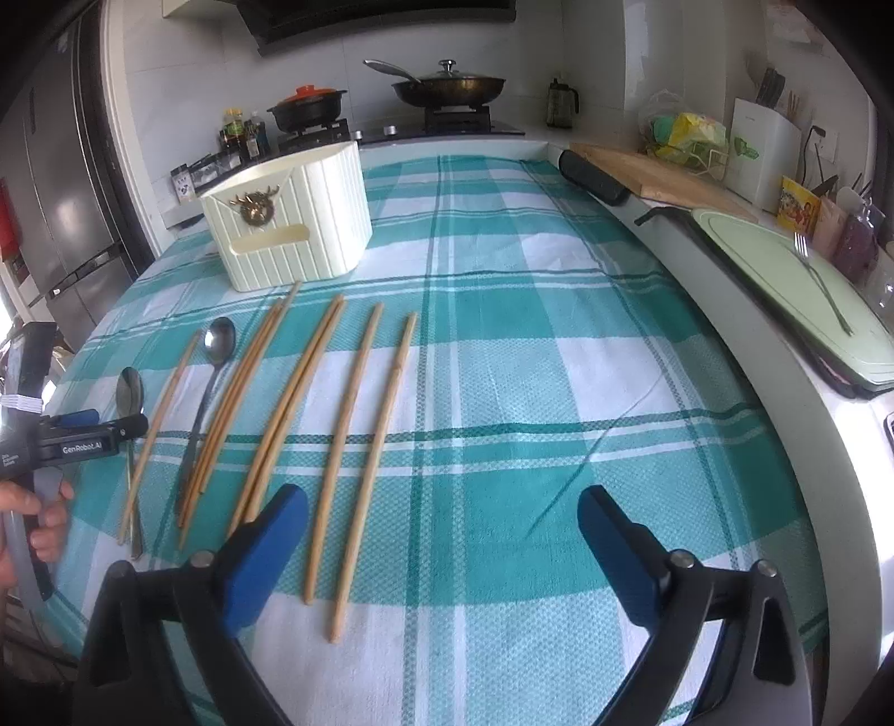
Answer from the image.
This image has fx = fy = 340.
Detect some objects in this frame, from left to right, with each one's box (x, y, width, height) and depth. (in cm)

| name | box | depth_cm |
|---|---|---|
| metal spoon | [175, 317, 61, 194] | 25.2 |
| wooden chopstick | [178, 281, 123, 269] | 28.2 |
| wooden chopstick | [178, 302, 102, 226] | 23.6 |
| white plastic box | [201, 141, 171, 151] | 28.1 |
| wooden chopstick | [243, 299, 104, 223] | 17.4 |
| wooden cutting board | [570, 142, 188, 80] | 32.5 |

